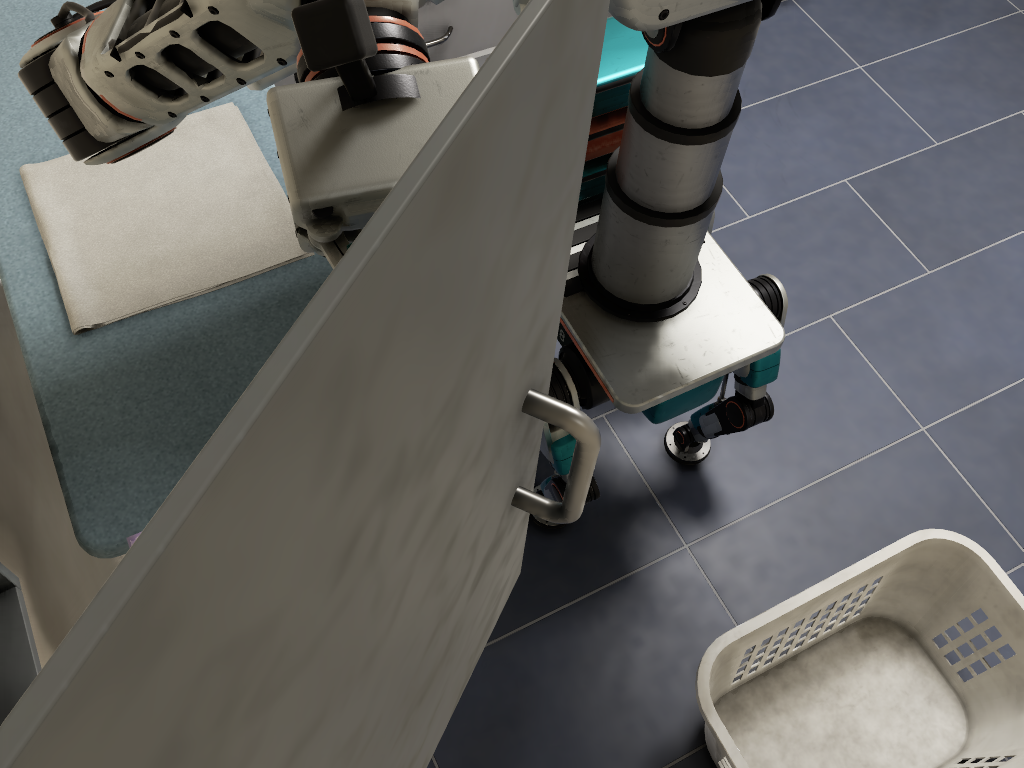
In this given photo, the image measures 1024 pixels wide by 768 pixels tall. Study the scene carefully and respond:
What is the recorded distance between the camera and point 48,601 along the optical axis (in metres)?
0.976

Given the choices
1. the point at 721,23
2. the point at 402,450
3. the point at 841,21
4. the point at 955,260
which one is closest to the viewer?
the point at 402,450

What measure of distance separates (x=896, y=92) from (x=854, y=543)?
1378mm

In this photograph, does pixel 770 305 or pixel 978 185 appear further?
pixel 978 185

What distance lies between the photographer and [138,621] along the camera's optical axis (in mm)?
131

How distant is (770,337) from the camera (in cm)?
142.3

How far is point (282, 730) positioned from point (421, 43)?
32.5 centimetres

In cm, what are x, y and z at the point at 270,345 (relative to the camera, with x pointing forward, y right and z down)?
(99.0, -25.8, -4.1)

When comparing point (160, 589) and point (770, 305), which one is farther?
point (770, 305)

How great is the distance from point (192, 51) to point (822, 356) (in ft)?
5.863

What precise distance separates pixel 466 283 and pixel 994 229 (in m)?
2.443

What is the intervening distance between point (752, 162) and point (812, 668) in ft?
4.236

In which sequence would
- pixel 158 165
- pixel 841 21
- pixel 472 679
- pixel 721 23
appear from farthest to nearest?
1. pixel 841 21
2. pixel 472 679
3. pixel 158 165
4. pixel 721 23

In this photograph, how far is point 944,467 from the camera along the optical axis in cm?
195.2

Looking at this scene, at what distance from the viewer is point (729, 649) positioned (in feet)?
4.864

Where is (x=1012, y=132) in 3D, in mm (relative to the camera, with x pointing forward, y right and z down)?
(2495, 1347, -677)

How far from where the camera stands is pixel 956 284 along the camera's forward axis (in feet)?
7.257

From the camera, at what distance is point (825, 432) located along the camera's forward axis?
1983 millimetres

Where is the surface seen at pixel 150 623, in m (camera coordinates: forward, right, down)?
(0.135, -0.053, 0.035)

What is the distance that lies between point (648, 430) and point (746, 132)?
0.961 m

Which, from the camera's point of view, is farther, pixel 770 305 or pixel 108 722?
pixel 770 305

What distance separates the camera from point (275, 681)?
7.96 inches

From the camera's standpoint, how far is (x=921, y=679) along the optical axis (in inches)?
67.47
